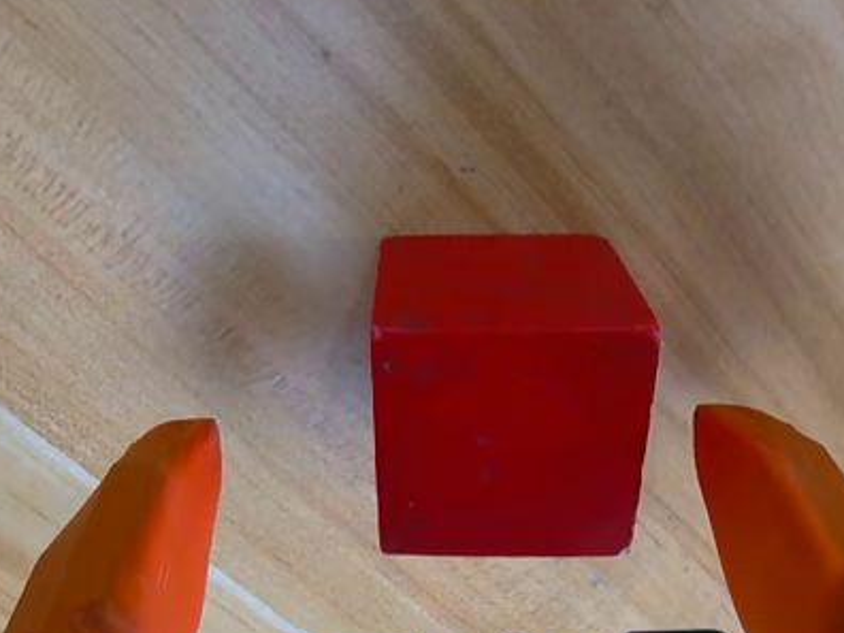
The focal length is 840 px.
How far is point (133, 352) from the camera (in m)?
0.161
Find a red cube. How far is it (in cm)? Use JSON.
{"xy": [514, 393], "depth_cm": 11.7}
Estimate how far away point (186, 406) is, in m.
0.166
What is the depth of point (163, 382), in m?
0.164
